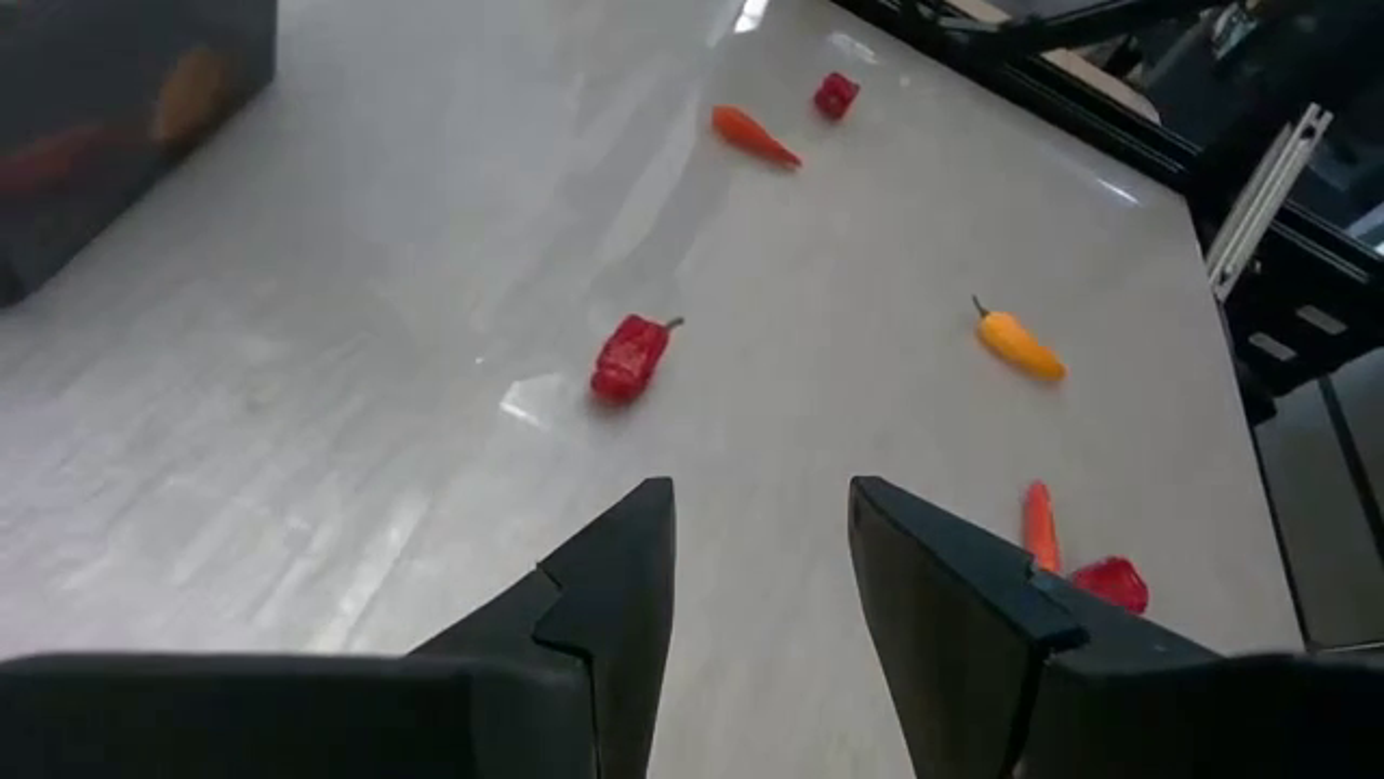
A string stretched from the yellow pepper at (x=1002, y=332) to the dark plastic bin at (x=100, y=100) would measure 15.3 in.
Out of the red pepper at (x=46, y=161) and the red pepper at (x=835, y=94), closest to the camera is the red pepper at (x=46, y=161).
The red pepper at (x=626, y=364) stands 0.8 in high.
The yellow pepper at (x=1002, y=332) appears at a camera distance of 14.8 in.
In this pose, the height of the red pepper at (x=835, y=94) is 0.7 in.
